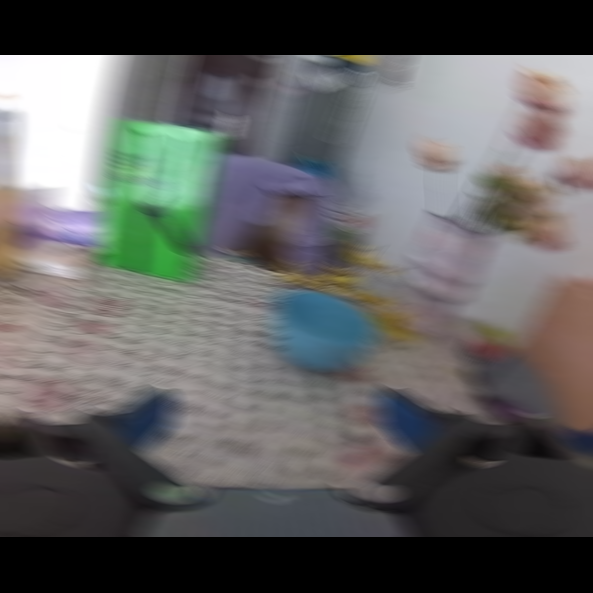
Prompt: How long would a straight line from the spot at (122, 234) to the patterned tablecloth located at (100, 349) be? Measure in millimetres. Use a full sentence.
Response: Measured in 3D, the distance from the spot at (122, 234) to the patterned tablecloth located at (100, 349) is 269 mm.

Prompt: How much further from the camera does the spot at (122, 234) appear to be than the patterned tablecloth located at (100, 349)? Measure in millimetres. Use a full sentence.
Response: Behind the patterned tablecloth located at (100, 349), at a greater camera distance, sits the spot at (122, 234), by 183 mm.

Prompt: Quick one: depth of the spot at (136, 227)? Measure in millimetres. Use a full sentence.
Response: The range from the camera to the spot at (136, 227) is 590 mm.

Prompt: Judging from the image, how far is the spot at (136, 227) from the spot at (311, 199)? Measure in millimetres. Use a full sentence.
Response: distance from the spot at (136, 227) to the spot at (311, 199) is roughly 785 mm

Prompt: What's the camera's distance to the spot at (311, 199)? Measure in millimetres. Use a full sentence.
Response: Along the camera's viewing axis, the spot at (311, 199) is 1256 mm out.

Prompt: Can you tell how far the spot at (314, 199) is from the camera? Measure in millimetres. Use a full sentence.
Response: The z-distance from the camera to the spot at (314, 199) is 1253 mm.

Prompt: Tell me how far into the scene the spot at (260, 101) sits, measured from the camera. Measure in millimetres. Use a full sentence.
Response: The estimated depth of the spot at (260, 101) from the camera is 4384 mm.

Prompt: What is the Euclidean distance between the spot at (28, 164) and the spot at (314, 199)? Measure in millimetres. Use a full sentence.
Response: In the real scene, the spot at (28, 164) and the spot at (314, 199) are separated by 2701 mm, point to point.

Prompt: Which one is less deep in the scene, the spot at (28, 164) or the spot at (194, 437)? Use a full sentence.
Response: Of the spot at (28, 164) and the spot at (194, 437), the camera is closer to the spot at (194, 437).

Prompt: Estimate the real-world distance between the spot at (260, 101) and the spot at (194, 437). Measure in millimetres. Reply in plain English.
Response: Straight-line distance, the spot at (260, 101) to the spot at (194, 437): 4984 mm.

